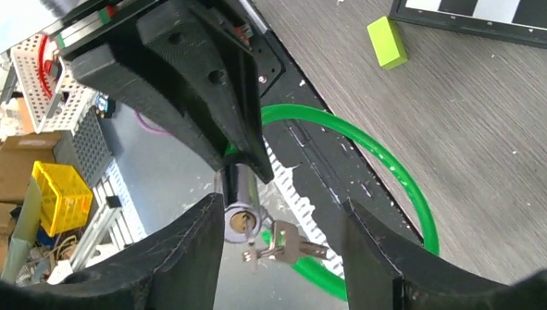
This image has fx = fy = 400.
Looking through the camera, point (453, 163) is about 404 mm away.
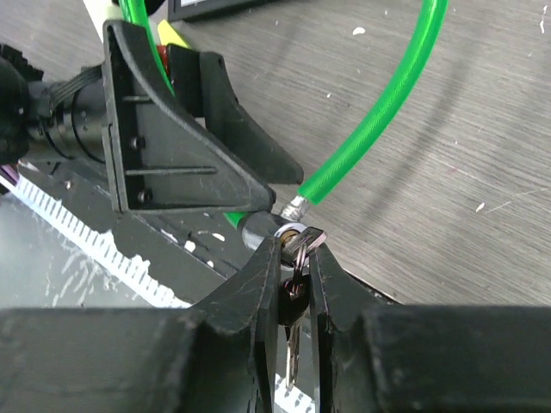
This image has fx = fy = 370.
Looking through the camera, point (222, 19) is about 384 mm away.
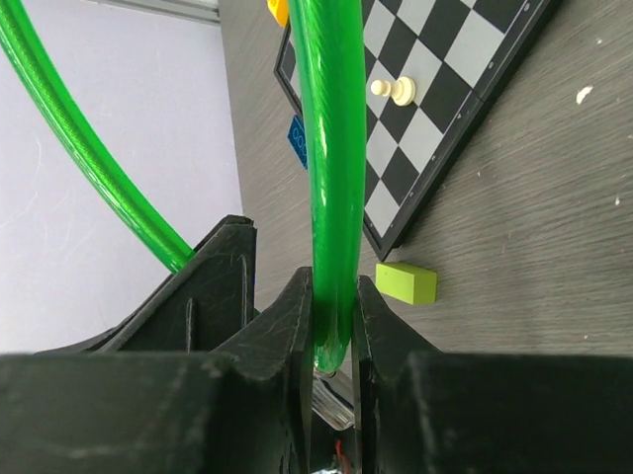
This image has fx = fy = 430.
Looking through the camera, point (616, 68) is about 210 mm away.
